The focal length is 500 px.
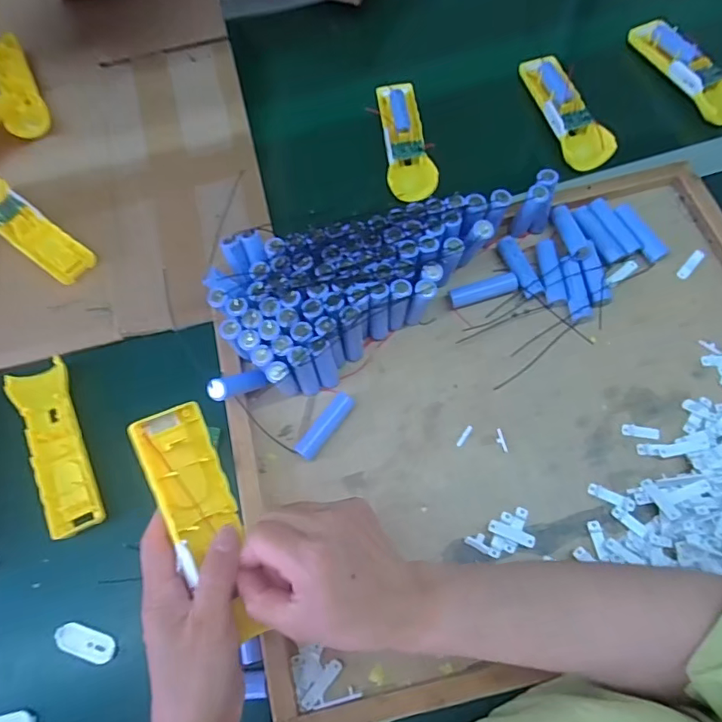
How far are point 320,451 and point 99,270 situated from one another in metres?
0.30

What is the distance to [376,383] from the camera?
0.46 meters

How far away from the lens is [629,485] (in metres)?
0.41

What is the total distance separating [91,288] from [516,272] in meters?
0.42

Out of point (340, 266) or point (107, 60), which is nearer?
point (340, 266)

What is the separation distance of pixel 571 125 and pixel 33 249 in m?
0.58

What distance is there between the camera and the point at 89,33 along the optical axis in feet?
2.23

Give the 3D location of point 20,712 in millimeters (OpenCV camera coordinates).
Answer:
(-260, 269, 385)

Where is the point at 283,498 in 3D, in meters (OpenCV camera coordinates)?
(-0.065, 0.117, 0.425)

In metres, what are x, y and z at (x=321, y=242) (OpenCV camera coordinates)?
(-0.035, -0.104, 0.441)

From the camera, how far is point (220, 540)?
0.30 m

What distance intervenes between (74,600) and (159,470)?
20.3cm

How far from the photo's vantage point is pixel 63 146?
0.59 meters

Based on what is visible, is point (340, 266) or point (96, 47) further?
point (96, 47)

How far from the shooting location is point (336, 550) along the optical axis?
269mm

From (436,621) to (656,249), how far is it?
0.40 meters

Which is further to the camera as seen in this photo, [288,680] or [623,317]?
[623,317]

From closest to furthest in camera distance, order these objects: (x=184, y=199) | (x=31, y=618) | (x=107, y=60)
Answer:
(x=31, y=618), (x=184, y=199), (x=107, y=60)

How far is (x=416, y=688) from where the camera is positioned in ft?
1.18

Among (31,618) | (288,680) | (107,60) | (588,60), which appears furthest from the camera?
(588,60)

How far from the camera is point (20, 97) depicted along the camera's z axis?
0.60 meters

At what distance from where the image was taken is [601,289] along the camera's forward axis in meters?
0.46

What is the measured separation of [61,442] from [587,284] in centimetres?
49.7
